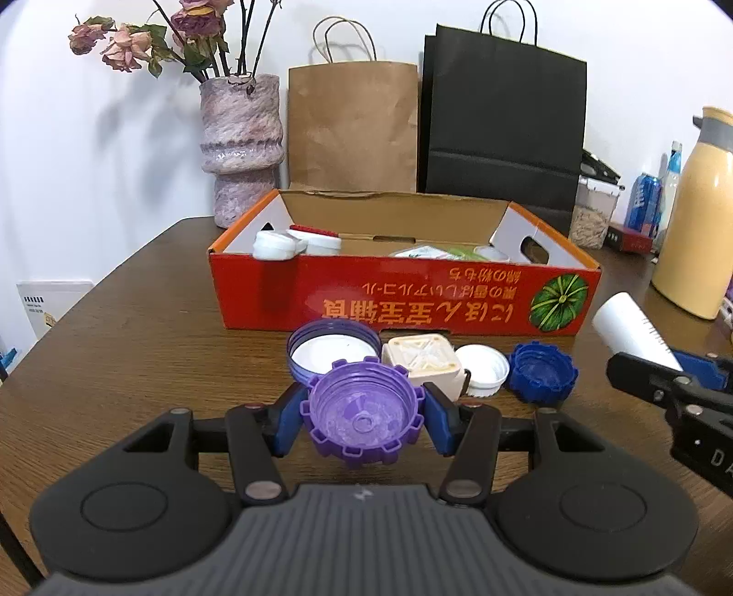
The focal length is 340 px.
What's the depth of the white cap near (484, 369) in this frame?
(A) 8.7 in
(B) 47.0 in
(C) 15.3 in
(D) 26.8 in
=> (A)
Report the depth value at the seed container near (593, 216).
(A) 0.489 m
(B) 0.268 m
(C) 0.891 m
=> (A)
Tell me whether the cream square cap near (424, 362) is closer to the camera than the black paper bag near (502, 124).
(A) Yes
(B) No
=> (A)
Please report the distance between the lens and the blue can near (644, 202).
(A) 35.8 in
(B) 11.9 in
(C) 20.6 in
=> (C)
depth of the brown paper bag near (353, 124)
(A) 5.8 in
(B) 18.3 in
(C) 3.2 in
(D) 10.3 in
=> (B)
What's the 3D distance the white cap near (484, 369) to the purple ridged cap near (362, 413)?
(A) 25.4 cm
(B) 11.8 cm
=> (B)
